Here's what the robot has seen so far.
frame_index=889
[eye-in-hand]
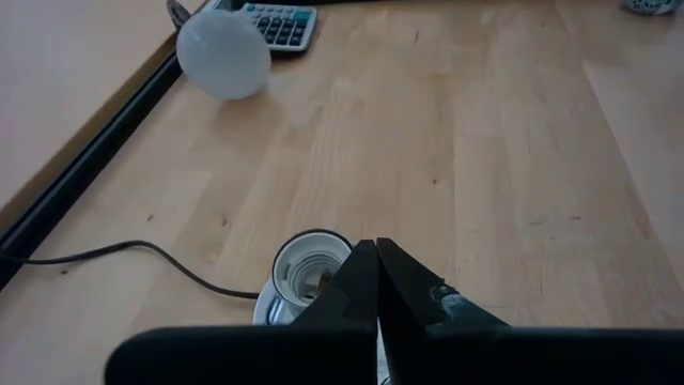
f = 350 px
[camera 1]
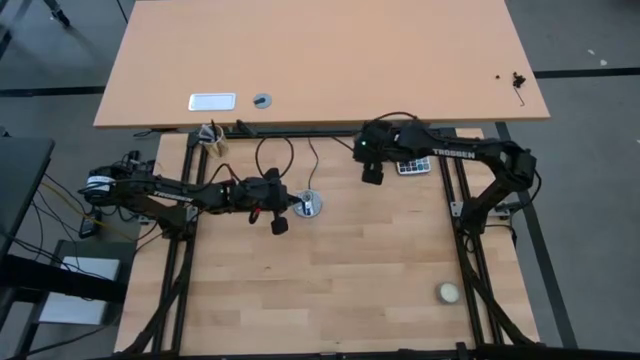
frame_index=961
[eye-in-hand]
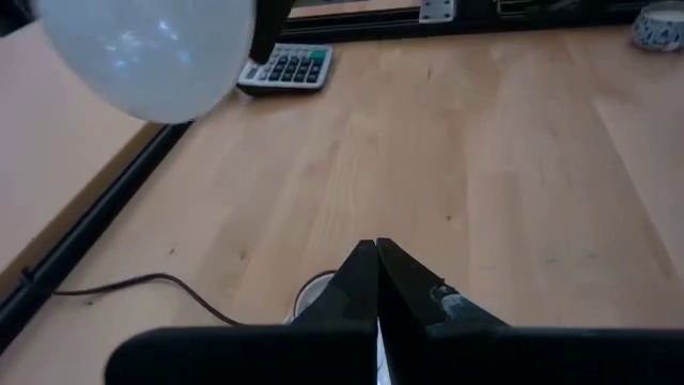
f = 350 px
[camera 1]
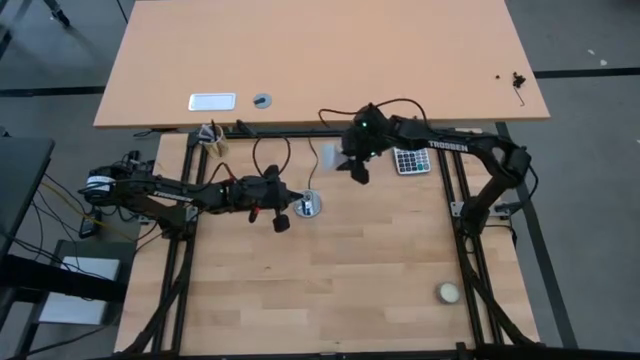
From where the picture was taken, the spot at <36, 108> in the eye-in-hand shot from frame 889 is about 43.2 cm away.
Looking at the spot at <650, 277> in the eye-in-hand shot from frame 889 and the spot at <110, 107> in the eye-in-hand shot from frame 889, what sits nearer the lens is the spot at <650, 277> in the eye-in-hand shot from frame 889.
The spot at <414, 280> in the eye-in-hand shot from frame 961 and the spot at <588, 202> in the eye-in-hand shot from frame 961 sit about 26.9 cm from each other.
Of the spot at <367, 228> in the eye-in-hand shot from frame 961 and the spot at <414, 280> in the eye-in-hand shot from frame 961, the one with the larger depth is the spot at <367, 228> in the eye-in-hand shot from frame 961.
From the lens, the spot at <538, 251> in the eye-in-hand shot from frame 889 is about 23.2 cm away.
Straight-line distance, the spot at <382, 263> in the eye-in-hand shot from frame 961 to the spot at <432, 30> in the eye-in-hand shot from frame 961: 51.6 cm.
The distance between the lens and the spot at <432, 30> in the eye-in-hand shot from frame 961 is 51.4 cm.
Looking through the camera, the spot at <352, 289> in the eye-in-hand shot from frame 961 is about 7.2 cm away.
